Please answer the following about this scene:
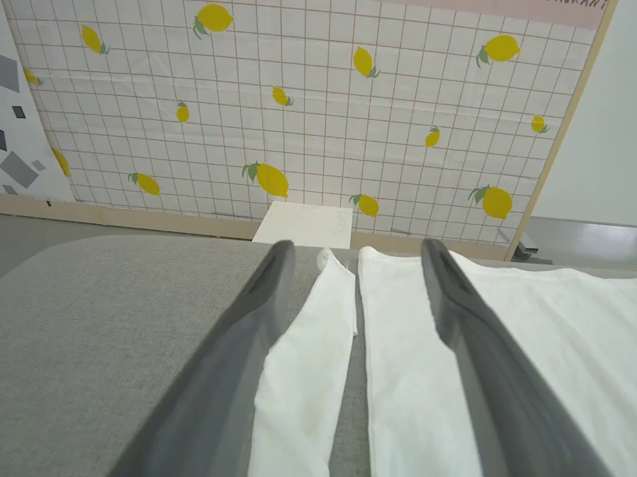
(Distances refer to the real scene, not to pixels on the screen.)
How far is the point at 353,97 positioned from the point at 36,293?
2.125 feet

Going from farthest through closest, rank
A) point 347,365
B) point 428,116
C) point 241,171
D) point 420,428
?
point 241,171 > point 428,116 > point 347,365 > point 420,428

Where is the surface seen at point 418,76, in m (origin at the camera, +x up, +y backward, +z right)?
(0.354, -0.681, 0.215)

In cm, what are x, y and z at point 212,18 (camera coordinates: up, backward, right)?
(45.6, -66.5, -22.0)

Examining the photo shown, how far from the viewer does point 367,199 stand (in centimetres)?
86.6

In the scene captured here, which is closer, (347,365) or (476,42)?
(347,365)

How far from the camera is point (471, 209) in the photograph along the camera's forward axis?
33.14 inches

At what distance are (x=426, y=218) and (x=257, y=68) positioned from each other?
22.07 inches

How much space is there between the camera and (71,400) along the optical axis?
223 mm

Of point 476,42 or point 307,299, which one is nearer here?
point 307,299

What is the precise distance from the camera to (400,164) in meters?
0.80

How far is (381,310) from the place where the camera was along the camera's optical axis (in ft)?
0.94

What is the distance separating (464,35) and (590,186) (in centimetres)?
69.9

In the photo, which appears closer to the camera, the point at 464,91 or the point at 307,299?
the point at 307,299

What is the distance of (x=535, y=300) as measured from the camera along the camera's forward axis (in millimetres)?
305

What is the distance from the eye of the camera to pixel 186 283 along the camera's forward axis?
32.4cm

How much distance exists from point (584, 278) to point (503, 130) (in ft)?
1.66

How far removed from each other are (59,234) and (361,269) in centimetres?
103.2

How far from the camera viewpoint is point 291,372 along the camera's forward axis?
234mm

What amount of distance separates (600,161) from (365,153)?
0.75 metres

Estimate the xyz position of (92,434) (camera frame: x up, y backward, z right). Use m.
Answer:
(-0.119, -0.204, -0.136)

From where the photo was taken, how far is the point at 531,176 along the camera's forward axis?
769mm

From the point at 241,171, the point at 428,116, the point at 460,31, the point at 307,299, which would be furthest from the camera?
the point at 241,171
